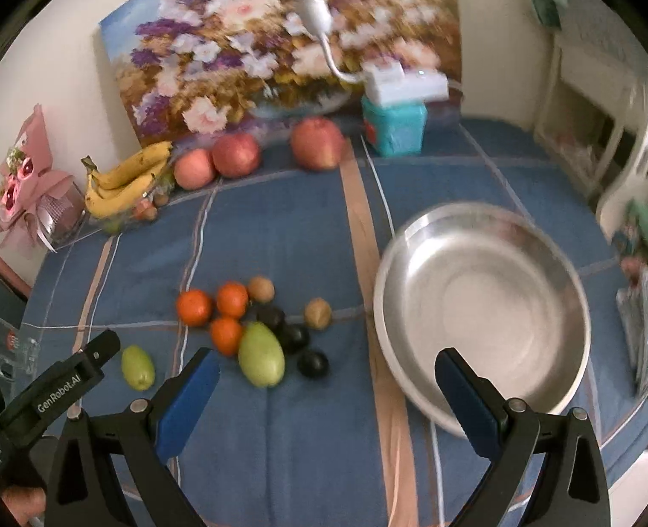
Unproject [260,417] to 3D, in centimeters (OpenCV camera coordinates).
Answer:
(-5.4, 12.9, 18.9)

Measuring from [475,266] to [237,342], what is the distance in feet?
0.79

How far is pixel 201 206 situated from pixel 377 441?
359mm

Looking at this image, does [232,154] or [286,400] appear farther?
[232,154]

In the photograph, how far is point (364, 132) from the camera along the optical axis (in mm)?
389

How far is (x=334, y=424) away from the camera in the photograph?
0.592ft

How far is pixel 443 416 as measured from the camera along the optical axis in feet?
0.48

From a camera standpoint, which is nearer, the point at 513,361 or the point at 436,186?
the point at 513,361

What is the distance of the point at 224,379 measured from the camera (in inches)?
8.30

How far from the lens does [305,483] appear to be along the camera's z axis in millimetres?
154

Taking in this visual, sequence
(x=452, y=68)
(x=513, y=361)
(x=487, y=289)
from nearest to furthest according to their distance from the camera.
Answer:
(x=513, y=361) < (x=487, y=289) < (x=452, y=68)

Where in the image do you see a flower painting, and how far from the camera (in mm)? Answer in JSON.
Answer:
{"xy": [280, 55], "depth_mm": 288}

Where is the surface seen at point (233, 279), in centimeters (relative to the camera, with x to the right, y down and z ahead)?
(-9.6, 1.6, 26.8)

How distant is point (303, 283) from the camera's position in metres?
0.25

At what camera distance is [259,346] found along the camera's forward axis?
19.5 centimetres

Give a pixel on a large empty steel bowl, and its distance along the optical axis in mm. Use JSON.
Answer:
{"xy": [483, 315], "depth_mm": 211}

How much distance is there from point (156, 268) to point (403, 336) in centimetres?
30.6

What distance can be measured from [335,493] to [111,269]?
418 millimetres

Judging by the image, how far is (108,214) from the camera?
1.025ft
